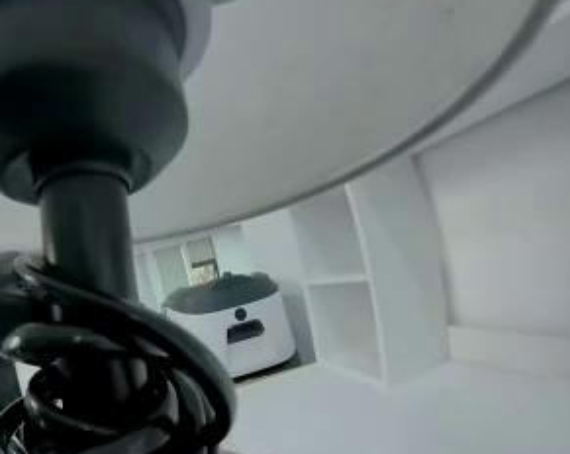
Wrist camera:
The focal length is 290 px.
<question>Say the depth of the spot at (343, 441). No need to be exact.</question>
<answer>Seen from the camera, the spot at (343, 441) lies at a depth of 460 mm.</answer>
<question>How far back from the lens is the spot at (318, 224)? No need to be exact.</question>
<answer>In camera coordinates, the spot at (318, 224) has a depth of 945 mm.</answer>
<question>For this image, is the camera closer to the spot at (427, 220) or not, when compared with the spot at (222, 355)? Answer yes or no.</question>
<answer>Yes.</answer>
